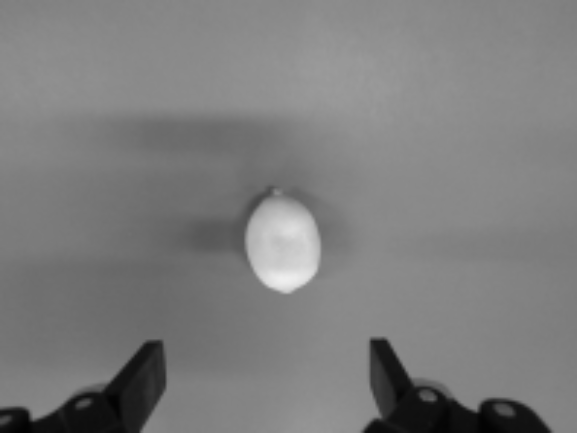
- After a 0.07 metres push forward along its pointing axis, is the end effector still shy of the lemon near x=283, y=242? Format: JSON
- {"answer": true}
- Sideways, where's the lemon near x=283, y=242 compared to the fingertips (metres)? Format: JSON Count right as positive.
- {"right_m": 0.006}
